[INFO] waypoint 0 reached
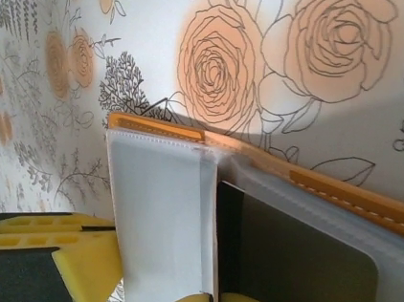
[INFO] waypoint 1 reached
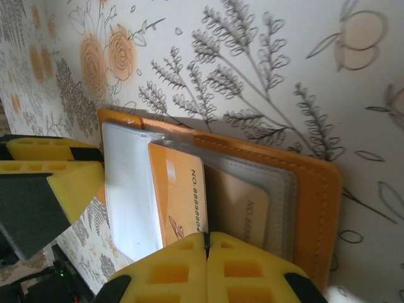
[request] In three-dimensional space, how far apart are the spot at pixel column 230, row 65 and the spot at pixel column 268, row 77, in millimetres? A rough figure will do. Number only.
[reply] 16
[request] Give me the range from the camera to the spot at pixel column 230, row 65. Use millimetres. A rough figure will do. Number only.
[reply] 89
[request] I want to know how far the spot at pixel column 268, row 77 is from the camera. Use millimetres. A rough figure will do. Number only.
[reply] 80
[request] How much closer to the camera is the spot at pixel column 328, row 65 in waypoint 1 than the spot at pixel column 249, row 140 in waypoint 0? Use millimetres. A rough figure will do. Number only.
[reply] 42
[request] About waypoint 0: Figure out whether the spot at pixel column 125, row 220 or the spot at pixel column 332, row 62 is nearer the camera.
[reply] spot at pixel column 332, row 62
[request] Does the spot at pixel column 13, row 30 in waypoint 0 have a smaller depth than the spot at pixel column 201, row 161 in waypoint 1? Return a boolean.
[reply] False
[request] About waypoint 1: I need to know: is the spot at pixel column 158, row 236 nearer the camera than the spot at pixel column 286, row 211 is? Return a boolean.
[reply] False
